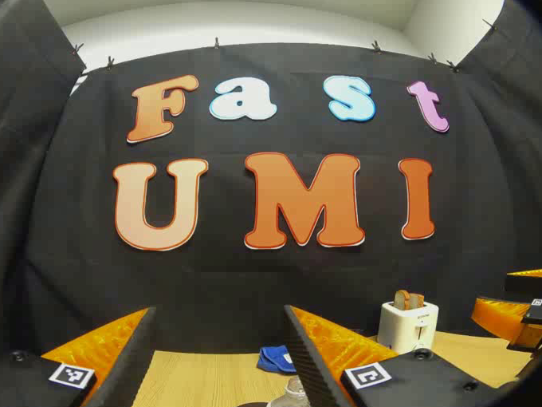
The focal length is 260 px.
In camera coordinates, the spot at pixel <305, 21> has a depth of 46.0 inches.
Along the camera's viewing axis, the spot at pixel <28, 96> is 23.4 inches out.
Measured point to point, the spot at pixel <241, 48> and the spot at pixel <73, 100> are 34.4 inches apart.
From the spot at pixel <88, 96> to the spot at pixel <380, 217> it is 53.1 inches.
From the lens, the spot at pixel <73, 100> is about 34.0 inches away.
The estimated depth of the spot at pixel <88, 96> from the camera is 34.4 inches.
The camera sees the spot at pixel <264, 81> at a depth of 36.5 inches.
The z-distance from the camera to the spot at pixel <241, 48> is 39.5 inches.
